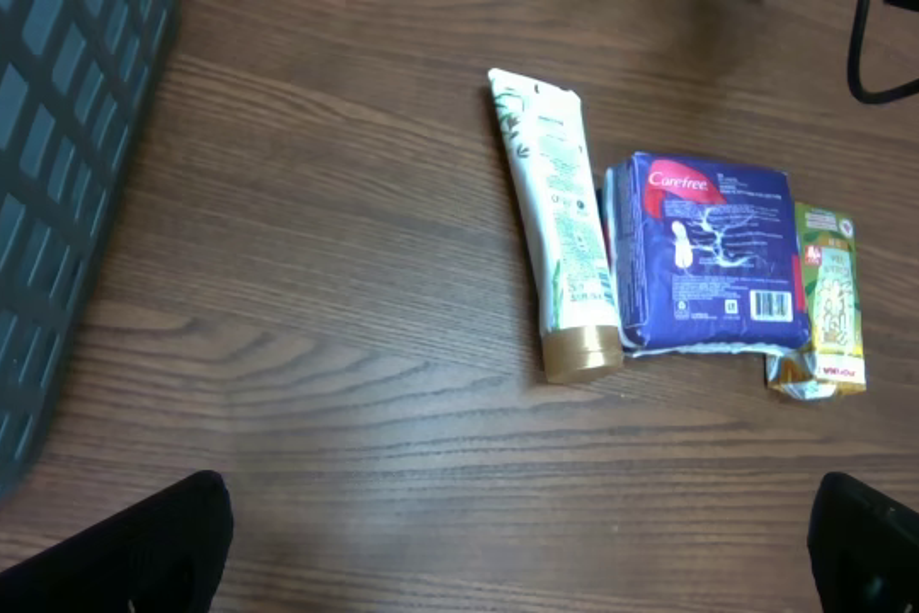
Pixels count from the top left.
**Question:** Is the printed barcode at (771,303) right of the gripper or left of it?
**Answer:** right

**Question:** camera to the printed barcode at (771,303) distance pls
In cm, please. Spell it out.
**Answer:** thirty-five centimetres

